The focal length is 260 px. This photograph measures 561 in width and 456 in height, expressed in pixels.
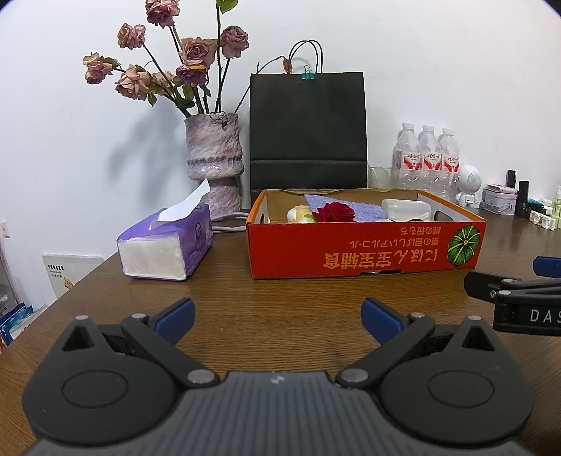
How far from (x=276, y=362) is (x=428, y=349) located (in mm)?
137

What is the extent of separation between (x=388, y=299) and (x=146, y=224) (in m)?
0.308

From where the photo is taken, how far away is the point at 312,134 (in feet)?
1.702

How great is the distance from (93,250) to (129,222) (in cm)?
22.4

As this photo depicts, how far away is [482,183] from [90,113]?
1257 mm

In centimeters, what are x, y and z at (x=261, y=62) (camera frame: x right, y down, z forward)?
(-4.4, -43.9, 55.9)

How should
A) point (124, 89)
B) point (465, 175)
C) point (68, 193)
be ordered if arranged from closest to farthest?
point (124, 89) < point (465, 175) < point (68, 193)

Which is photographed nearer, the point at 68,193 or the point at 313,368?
the point at 313,368

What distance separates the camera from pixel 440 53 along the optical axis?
503 mm

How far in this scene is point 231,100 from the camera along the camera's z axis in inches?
23.49

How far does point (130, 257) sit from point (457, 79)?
88.6cm

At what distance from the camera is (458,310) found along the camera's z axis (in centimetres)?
22.1

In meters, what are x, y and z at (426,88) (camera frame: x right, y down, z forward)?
(0.405, -0.401, 0.548)

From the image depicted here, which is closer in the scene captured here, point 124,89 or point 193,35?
point 124,89

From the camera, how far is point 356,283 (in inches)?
11.63

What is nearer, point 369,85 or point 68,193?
point 369,85

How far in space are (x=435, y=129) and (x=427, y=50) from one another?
23.8cm

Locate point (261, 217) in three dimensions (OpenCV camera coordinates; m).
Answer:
(-0.026, -0.028, 0.399)

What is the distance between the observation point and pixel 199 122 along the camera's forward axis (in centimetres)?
50.2

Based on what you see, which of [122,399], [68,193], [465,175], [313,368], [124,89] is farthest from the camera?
[68,193]

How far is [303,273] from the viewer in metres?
0.309

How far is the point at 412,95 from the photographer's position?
1.837 feet

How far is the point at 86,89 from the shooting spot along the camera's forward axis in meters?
0.585
